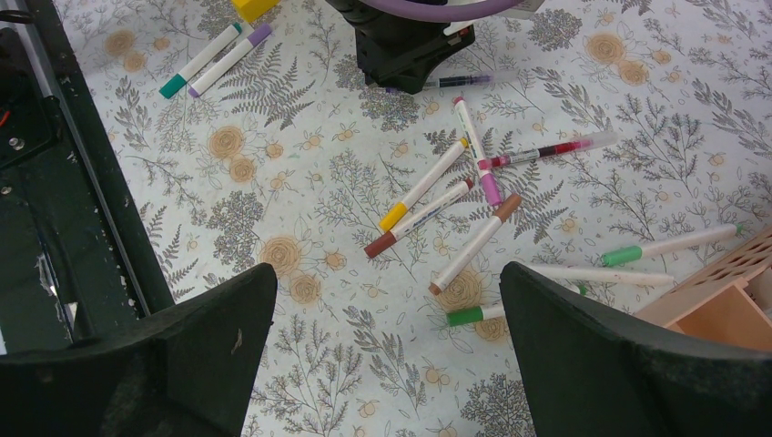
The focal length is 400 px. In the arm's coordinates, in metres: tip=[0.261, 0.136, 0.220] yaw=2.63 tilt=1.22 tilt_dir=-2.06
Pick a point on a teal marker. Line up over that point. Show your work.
Teal marker: at (628, 254)
Spot straight below the gripper: (409, 324)
Offset right in the picture ≈ 0.197 m
Offset up in the picture ≈ 0.057 m
Picture right, in the arm's axes = (cos(yaw), sin(yaw)) = (cos(2.63), sin(2.63)) = (-0.872, 0.490)
Picture up, in the arm's axes = (-sin(yaw), cos(yaw)) = (-0.490, -0.872)
Move = offset right × picture right + offset up × picture up = 0.197 × (-0.872, 0.490) + 0.057 × (-0.490, -0.872) = (-0.200, 0.047) m
New position = tip + move = (0.261, 0.136) + (-0.200, 0.047) = (0.061, 0.183) m
Length of the move = √((-0.200)² + 0.047²) = 0.205 m
Lined up to begin with (within 0.02 m)? 0.205 ≥ 0.02, so no
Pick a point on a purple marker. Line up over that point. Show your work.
Purple marker: at (259, 35)
Spot straight below the gripper: (409, 324)
Offset right in the picture ≈ -0.170 m
Offset up in the picture ≈ 0.332 m
Picture right, in the arm's axes = (cos(yaw), sin(yaw)) = (cos(2.63), sin(2.63)) = (-0.872, 0.490)
Picture up, in the arm's axes = (-sin(yaw), cos(yaw)) = (-0.490, -0.872)
Move = offset right × picture right + offset up × picture up = -0.170 × (-0.872, 0.490) + 0.332 × (-0.490, -0.872) = (-0.014, -0.373) m
New position = tip + move = (0.261, 0.136) + (-0.014, -0.373) = (0.247, -0.237) m
Length of the move = √((-0.014)² + (-0.373)²) = 0.373 m
Lined up to begin with (within 0.02 m)? 0.373 ≥ 0.02, so no
